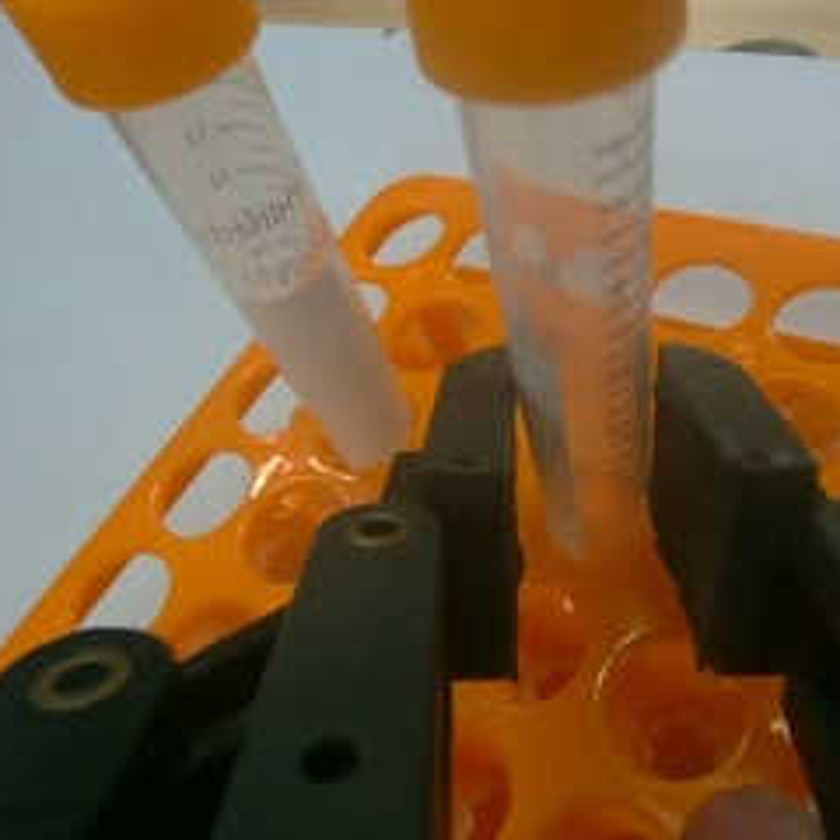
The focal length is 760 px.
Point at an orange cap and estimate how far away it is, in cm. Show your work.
Pixel: (509, 50)
Opposite edges: (418, 50), (670, 50)
Span in the image = 670 - 418 = 252 px
Real span ≈ 1.7 cm
Distance from the camera = focal length * real span / span in the image = 760 * 1.7 / 252 = 5.1 cm
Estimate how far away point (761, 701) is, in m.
0.09
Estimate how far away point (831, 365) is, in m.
0.12
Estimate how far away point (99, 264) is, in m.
0.28
